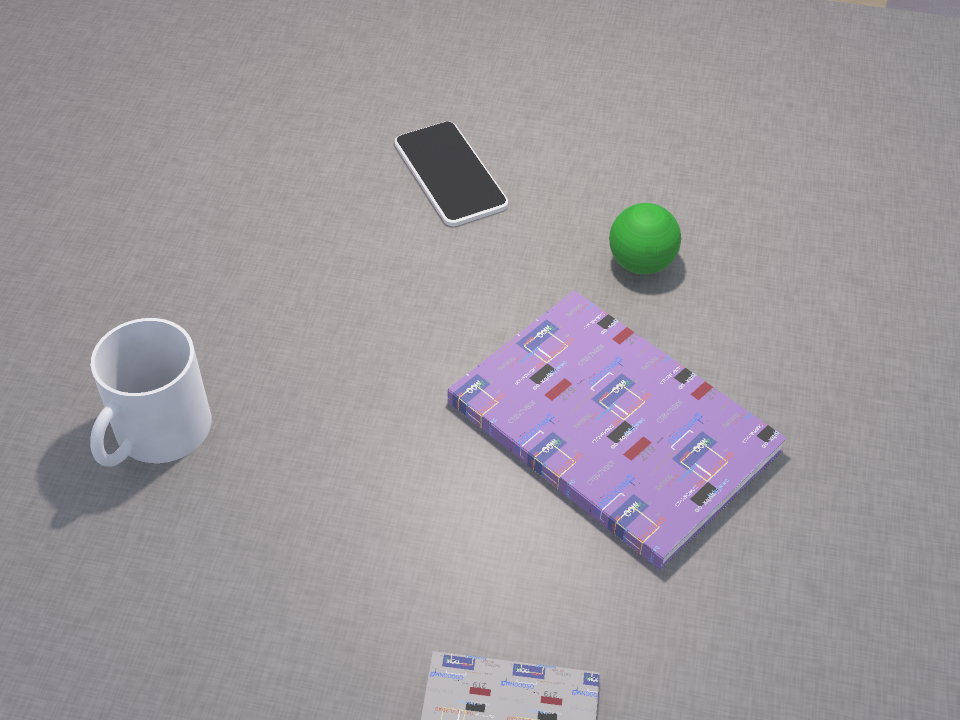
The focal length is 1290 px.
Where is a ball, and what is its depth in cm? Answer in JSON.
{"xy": [645, 238], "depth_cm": 116.9}
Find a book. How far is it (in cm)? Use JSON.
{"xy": [617, 426], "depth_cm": 108.2}
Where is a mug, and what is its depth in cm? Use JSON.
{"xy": [155, 413], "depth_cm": 102.7}
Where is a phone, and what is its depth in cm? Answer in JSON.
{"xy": [451, 173], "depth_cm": 129.5}
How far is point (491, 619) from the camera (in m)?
0.986
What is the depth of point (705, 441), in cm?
107.3
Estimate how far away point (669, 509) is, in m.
1.030
